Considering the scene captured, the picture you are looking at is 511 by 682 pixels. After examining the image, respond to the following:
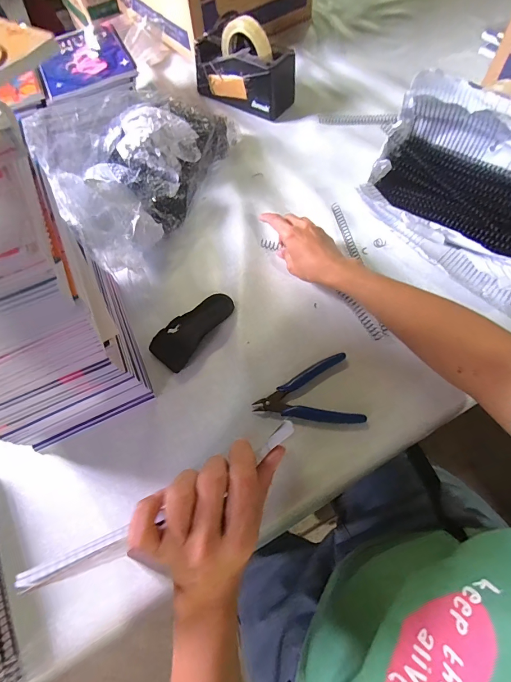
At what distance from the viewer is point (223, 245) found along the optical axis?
1.697ft

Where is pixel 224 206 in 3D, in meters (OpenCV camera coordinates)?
(-0.050, -0.215, 0.547)

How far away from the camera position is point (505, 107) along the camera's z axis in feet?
1.405

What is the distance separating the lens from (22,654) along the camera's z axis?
1.016 feet

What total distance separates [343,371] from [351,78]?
653mm

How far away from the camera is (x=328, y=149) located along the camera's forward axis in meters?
0.609

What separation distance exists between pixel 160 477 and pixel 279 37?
3.153 ft

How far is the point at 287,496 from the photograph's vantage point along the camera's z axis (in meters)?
0.360

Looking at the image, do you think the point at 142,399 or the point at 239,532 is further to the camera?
the point at 142,399

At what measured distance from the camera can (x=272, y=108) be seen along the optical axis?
63.5cm

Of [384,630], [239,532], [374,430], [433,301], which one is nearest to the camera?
[239,532]

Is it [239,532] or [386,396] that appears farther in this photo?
[386,396]

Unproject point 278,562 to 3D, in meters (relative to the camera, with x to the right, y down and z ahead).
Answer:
(0.032, 0.310, 0.480)

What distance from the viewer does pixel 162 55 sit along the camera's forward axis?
797 mm

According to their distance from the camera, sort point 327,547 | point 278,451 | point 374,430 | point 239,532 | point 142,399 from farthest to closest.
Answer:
point 327,547
point 142,399
point 374,430
point 278,451
point 239,532

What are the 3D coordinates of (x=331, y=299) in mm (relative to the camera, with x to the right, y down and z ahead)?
(101, -55, 459)

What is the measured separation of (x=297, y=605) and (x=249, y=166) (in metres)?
0.662

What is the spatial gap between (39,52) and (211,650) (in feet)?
1.260

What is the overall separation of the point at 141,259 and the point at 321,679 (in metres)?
0.521

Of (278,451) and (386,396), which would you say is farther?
(386,396)

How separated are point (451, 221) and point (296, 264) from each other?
8.91 inches

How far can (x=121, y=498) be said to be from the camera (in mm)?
367

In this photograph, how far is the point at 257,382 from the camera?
1.363 feet
